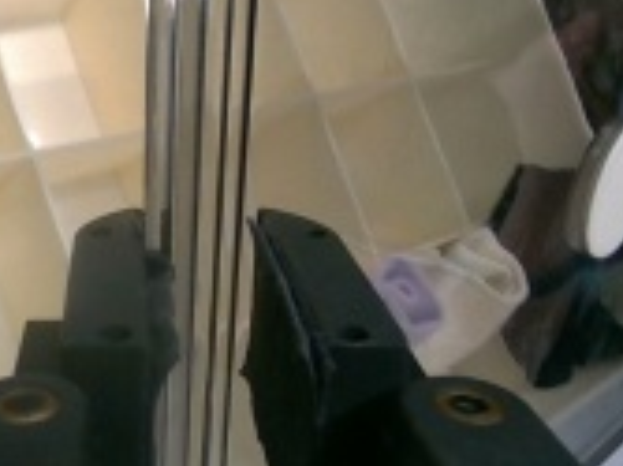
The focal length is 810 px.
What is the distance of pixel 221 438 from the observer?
3.93 inches

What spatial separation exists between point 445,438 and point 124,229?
0.159 ft

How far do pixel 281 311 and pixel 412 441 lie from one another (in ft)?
0.07

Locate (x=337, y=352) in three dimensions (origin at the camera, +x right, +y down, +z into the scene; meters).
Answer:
(0.002, 0.011, 0.079)

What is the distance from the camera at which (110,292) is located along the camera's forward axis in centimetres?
8.5

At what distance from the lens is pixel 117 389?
0.08 metres

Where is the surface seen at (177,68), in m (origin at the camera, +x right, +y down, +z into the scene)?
(-0.014, -0.017, 0.085)

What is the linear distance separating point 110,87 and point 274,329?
0.20m

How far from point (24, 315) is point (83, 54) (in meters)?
0.10

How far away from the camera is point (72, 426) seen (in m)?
0.07

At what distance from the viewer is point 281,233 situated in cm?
10.3

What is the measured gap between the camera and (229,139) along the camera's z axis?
0.287ft

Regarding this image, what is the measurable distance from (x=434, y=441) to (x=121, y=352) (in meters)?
0.03

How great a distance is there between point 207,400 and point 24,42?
21.0 cm

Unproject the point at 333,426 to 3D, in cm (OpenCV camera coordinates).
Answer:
(0.2, 1.9, 8.0)

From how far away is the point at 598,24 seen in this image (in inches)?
8.94

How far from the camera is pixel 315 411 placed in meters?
0.08

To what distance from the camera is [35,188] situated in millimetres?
210
